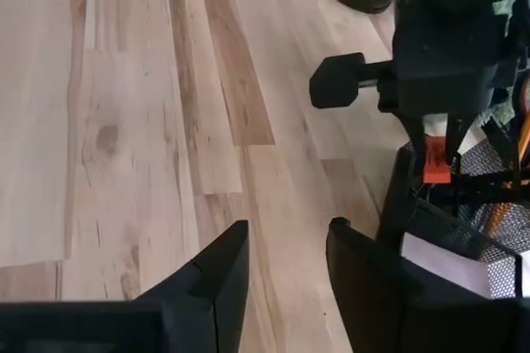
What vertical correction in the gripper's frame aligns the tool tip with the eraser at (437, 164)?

35 mm down

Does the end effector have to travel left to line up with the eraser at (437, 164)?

no

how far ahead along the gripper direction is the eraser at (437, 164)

183 mm

